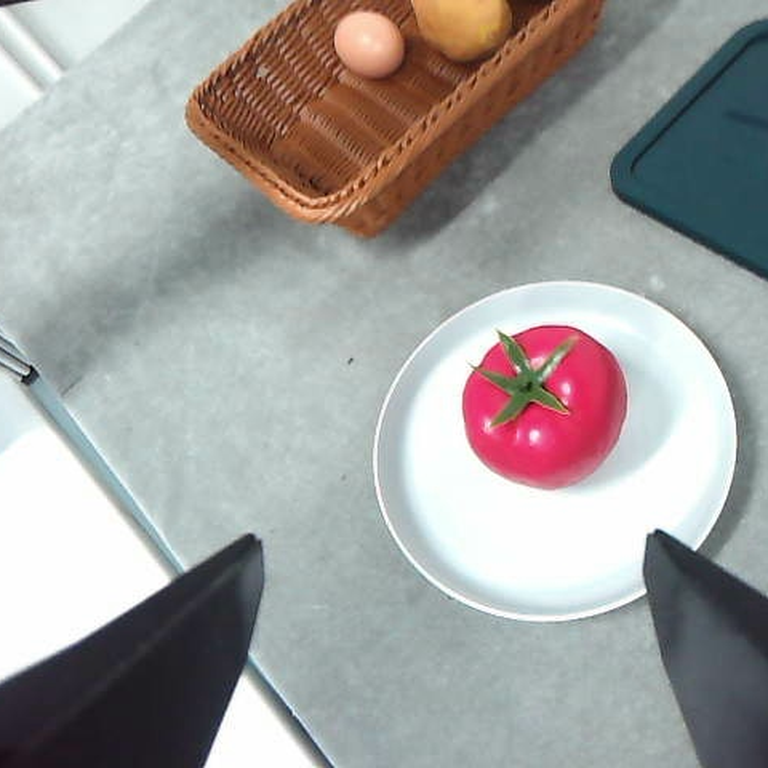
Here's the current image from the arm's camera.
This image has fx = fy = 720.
If the tomato at (544, 400) were slid straight up to the top edge of the photo, would it still be in the right half?
yes

Would cropping away the right half of this picture keep the part of the white plate at (516, 551) in view?
no

